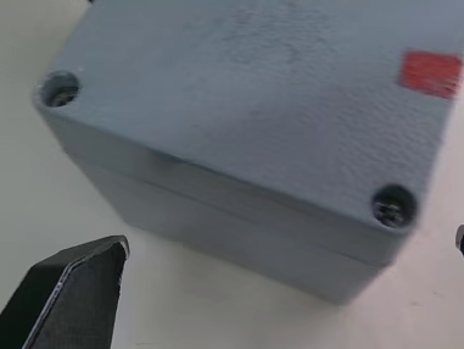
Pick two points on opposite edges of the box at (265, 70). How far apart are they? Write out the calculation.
Actual size: about 7.3 cm
Edge pixels: (84, 16), (446, 124)
Apparent size = sqrt((446 - 84)^2 + (124 - 16)^2) = 378 px
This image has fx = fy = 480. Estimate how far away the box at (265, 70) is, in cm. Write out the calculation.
Distance = focal length * actual size / apparent size = 480 * 7.3 / 378 = 9.3 cm
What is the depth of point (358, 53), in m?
0.092
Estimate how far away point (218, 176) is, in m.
0.084
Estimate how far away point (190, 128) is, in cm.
8.6
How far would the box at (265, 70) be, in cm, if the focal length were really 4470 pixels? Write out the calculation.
Distance = focal length * actual size / apparent size = 4470 * 7.3 / 378 = 86.3 cm
